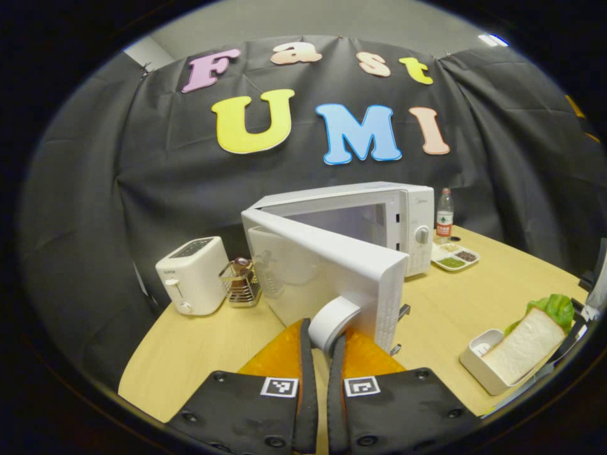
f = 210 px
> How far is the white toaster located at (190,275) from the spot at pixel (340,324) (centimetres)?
~42.3 cm
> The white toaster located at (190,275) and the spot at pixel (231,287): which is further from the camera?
The spot at pixel (231,287) is more distant.
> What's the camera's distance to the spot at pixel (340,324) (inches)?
Looks like 4.3 in.
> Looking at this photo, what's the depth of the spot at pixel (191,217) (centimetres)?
Roughly 70.8 cm.
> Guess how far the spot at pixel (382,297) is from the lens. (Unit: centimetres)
10.2 cm or so.
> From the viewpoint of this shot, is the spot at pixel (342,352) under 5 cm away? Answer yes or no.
no
